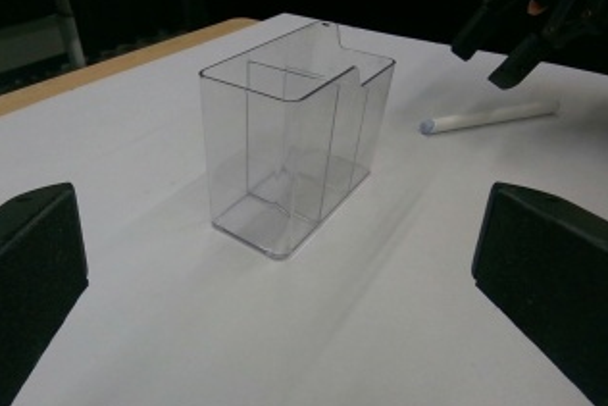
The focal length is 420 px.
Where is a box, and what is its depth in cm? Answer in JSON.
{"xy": [293, 145], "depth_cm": 20.5}
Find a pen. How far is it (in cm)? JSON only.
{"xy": [489, 116], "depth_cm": 38.5}
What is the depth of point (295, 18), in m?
0.691
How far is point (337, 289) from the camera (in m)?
0.237
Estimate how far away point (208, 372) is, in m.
0.198
